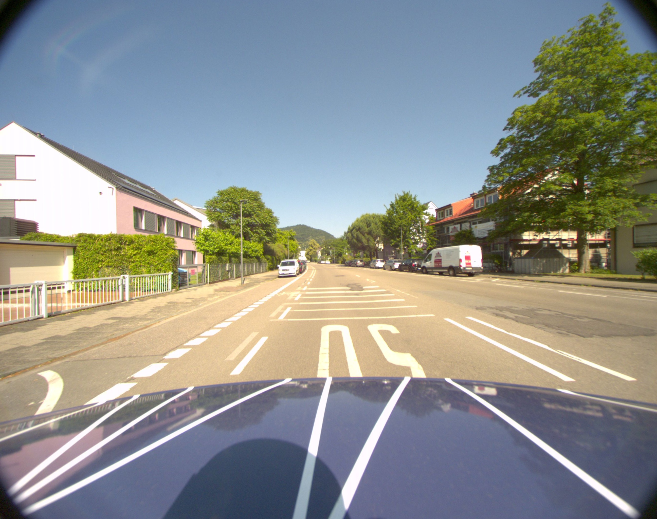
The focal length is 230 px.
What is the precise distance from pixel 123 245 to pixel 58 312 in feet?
16.1

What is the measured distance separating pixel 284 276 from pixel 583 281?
2094cm

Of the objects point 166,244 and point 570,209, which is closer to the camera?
point 166,244

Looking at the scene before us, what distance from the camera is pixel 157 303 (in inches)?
370

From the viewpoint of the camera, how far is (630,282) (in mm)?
11950

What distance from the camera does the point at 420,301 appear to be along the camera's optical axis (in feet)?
28.1

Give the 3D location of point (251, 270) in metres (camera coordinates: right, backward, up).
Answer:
(-8.35, -24.66, -0.85)

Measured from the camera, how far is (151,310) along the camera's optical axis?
8359mm

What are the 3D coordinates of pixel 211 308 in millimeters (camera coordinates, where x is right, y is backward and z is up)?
(-4509, -8820, -1759)

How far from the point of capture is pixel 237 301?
10.1 m

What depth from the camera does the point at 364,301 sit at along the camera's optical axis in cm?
904

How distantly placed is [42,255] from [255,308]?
10.9 metres

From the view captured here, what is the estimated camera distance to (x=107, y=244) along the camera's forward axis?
11689 millimetres

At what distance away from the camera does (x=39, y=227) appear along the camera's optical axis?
1499 cm

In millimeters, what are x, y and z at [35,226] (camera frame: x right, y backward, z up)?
(-18229, -14289, 2185)

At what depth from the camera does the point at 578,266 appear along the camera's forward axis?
17.7 m

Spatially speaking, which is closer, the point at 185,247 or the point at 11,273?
the point at 11,273

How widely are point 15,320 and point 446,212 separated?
40999 millimetres

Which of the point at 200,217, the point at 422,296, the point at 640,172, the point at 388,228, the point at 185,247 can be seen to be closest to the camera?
the point at 422,296

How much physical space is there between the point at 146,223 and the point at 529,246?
37.1 meters

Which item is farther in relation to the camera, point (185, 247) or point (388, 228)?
point (388, 228)

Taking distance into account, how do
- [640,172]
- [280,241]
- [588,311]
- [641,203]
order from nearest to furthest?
[588,311] → [641,203] → [640,172] → [280,241]

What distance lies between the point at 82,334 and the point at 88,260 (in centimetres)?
863
